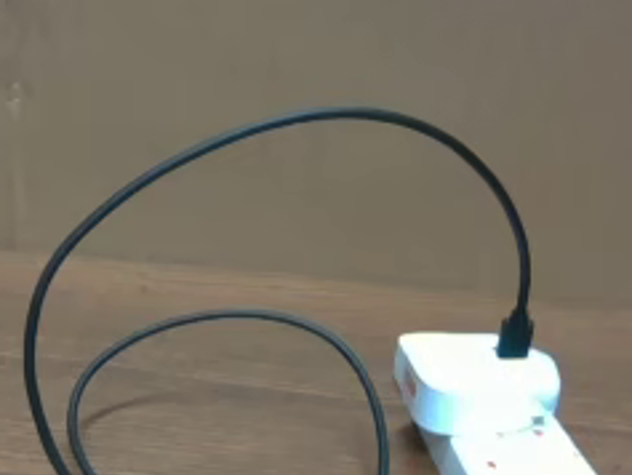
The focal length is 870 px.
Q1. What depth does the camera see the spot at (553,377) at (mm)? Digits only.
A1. 424

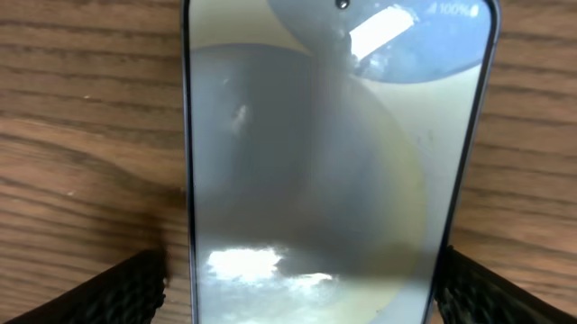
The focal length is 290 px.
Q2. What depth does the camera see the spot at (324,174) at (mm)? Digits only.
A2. 86

